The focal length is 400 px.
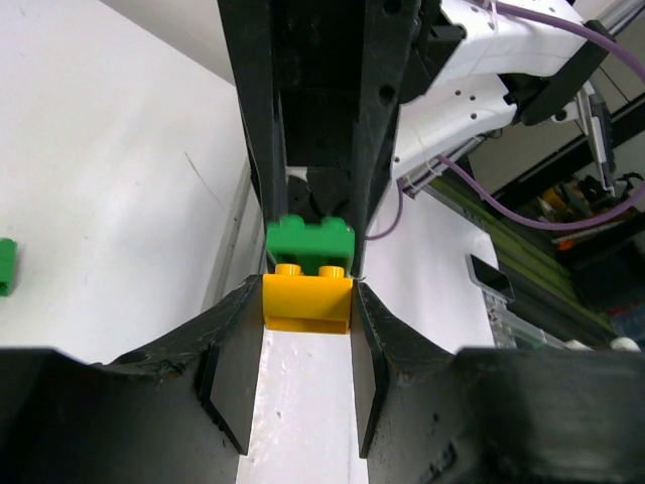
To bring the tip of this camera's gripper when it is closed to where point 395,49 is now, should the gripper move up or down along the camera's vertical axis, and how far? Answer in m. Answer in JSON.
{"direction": "up", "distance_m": 0.096}

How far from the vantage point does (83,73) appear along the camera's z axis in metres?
0.510

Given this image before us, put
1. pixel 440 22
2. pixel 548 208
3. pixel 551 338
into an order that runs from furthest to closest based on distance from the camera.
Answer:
pixel 548 208, pixel 551 338, pixel 440 22

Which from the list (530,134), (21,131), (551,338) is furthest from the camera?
(530,134)

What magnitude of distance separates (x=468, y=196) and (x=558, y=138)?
835mm

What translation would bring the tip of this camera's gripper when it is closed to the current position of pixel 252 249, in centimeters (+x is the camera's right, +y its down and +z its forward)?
(-8.9, -1.1, 38.7)

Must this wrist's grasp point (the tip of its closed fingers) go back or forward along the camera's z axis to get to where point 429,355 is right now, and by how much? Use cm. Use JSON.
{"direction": "back", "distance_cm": 7.1}

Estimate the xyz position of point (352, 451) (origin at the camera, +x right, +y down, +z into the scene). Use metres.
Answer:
(0.035, 0.243, 0.466)

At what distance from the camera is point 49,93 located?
1.526 feet

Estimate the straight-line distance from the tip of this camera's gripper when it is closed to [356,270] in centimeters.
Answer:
3.5

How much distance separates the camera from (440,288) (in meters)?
0.761

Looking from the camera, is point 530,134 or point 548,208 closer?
point 530,134

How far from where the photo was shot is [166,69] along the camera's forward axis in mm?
613

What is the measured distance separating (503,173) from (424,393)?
155.46 inches

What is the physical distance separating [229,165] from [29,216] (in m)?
0.267

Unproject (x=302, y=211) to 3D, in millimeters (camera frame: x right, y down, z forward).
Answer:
(-27, -48, 552)

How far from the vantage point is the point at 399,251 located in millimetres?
741

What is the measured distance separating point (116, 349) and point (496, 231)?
140.78 inches

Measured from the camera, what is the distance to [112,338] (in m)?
0.372

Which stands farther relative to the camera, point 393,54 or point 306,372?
point 306,372

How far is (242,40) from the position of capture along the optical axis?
0.161 meters

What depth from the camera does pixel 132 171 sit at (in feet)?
1.573

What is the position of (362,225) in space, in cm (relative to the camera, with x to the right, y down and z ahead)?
(1.7, -0.9, 17.3)

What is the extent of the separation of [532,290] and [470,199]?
931 millimetres

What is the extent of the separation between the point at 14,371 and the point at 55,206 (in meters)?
0.449

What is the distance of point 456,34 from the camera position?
0.293 metres
